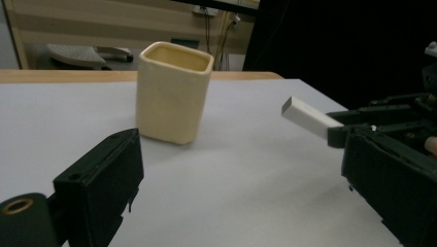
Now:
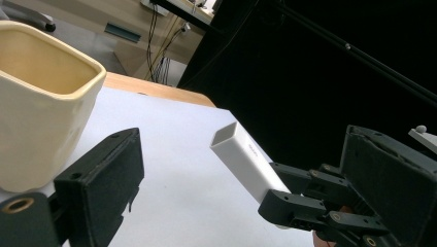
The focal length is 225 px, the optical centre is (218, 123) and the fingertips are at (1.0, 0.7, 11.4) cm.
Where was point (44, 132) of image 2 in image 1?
[195, 98]
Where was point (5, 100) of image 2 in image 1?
[175, 81]
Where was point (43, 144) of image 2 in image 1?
[194, 108]
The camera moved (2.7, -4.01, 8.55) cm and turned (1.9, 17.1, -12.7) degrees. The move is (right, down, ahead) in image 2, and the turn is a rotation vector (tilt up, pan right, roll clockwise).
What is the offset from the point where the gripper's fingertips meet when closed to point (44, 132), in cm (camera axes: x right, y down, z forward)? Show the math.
In image 1: (195, 98)
Lens distortion: small
Corrected for the turn = (195, 98) rotated by (-1.9, -17.1, 12.7) degrees = (130, 91)
Parallax in x = 130 - 44 = 86 px
Pixels from centre = 130 - 218 = -88 px
Depth = (focal length * move right - pixels from centre * move ahead) / parallax = (225 * 2.7 - (-88) * 8.55) / 86 = (607.5 - (-752.4)) / 86 = 1359.9 / 86 = 15.8 cm
Right of the camera ~ -12.4 cm
Down from the camera ~ 0.6 cm
Offset = (right, down, depth) - fingertips = (-12.4, 0.6, 15.8) - (1.0, 0.7, 11.4) = (-13.4, -0.1, 4.4) cm
Would closing now pinch that exact spot? no
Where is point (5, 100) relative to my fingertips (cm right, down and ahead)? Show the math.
In image 1: (175, 81)
Lens distortion: small
Corrected for the turn = (175, 81) rotated by (-1.9, -17.1, 12.7) degrees = (111, 68)
Parallax in x = 111 - 5 = 106 px
Pixels from centre = 111 - 218 = -107 px
Depth = (focal length * move right - pixels from centre * move ahead) / parallax = (225 * 2.7 - (-107) * 8.55) / 106 = (607.5 - (-914.85)) / 106 = 1522.35 / 106 = 14.4 cm
Right of the camera ~ -13.8 cm
Down from the camera ~ -1.5 cm
Offset = (right, down, depth) - fingertips = (-13.8, -1.5, 14.4) - (1.0, 0.7, 11.4) = (-14.8, -2.2, 3.0) cm
Would closing now pinch that exact spot? no
